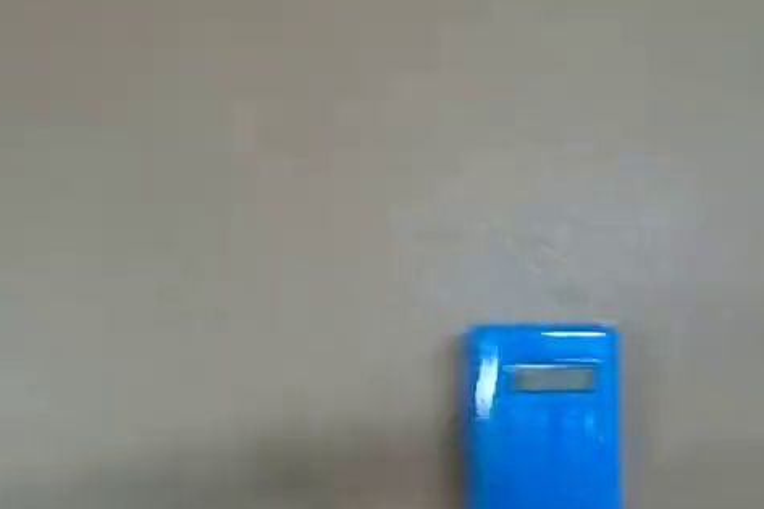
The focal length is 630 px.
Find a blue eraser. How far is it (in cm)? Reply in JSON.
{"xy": [540, 391], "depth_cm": 22.7}
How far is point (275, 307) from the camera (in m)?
0.257
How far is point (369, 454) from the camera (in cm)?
25.4
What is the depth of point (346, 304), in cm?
25.8
